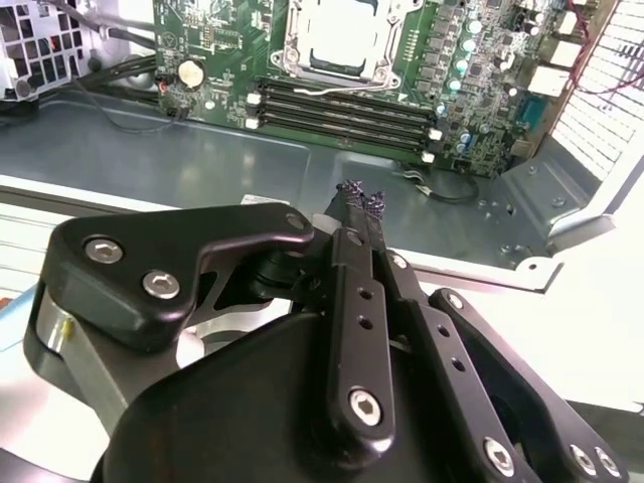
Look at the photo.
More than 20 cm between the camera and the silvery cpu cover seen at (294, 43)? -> Yep.
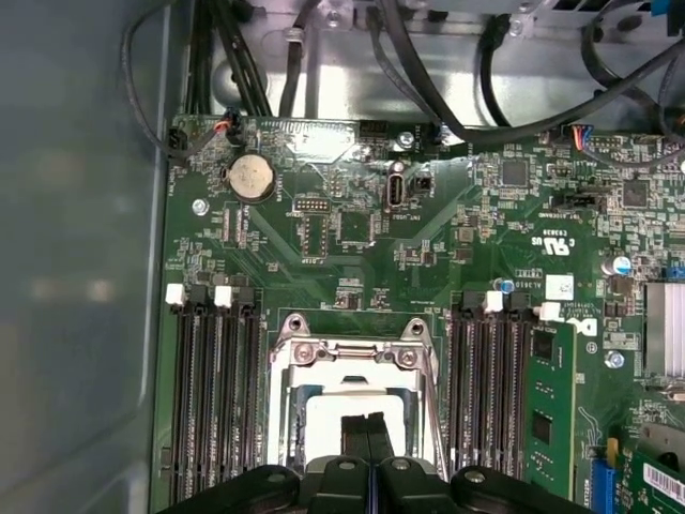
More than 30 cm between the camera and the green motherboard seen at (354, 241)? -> Nope.
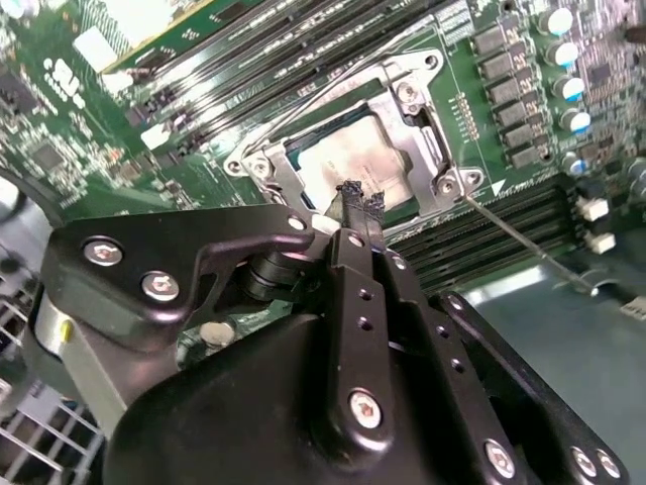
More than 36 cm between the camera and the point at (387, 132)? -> Nope.
